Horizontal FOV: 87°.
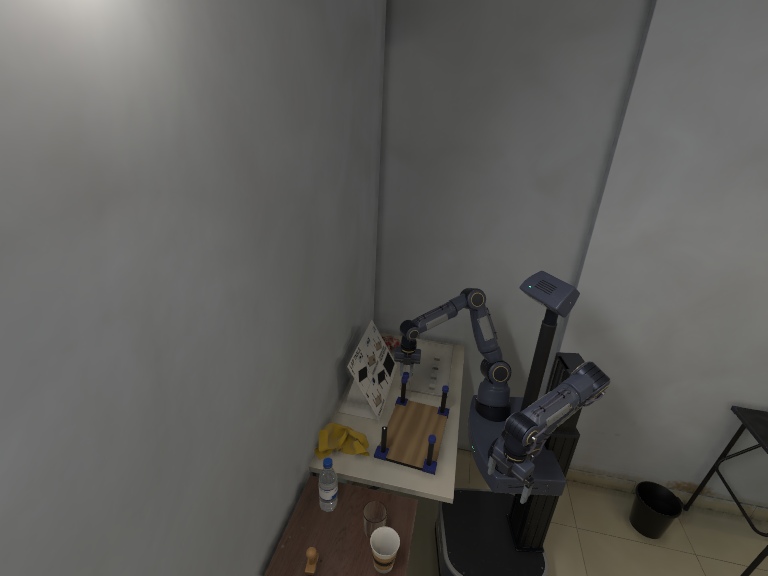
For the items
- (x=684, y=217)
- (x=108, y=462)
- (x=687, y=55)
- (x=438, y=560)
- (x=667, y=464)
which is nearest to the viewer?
(x=108, y=462)

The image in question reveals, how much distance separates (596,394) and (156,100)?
1.307 meters

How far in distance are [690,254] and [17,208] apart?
90.92 inches

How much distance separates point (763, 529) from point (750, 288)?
151.6 centimetres

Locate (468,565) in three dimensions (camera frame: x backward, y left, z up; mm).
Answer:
(-1813, -378, -1242)

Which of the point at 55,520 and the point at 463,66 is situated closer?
the point at 55,520

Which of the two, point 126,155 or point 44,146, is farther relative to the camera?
point 126,155

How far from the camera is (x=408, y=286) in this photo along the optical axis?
232.1 centimetres

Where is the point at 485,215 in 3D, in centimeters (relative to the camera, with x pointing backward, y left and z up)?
(-206.3, -51.7, 36.9)

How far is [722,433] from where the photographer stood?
2.203m

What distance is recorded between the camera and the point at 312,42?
109.6cm

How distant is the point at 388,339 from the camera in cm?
233.1

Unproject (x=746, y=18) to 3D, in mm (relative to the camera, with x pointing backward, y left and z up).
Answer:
(-1500, -1341, 997)

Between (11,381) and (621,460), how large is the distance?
2.839 metres

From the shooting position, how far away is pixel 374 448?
5.466 feet

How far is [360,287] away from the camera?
2021 mm

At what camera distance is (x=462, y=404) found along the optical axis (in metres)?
2.579

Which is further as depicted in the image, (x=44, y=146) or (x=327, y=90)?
(x=327, y=90)

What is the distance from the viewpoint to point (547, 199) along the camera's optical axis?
6.454 ft

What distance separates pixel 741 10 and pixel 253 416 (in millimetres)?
2185

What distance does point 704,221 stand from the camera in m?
1.803

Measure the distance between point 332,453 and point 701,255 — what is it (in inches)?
73.60

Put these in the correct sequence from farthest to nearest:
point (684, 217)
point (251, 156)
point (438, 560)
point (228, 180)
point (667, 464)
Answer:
point (667, 464)
point (438, 560)
point (684, 217)
point (251, 156)
point (228, 180)
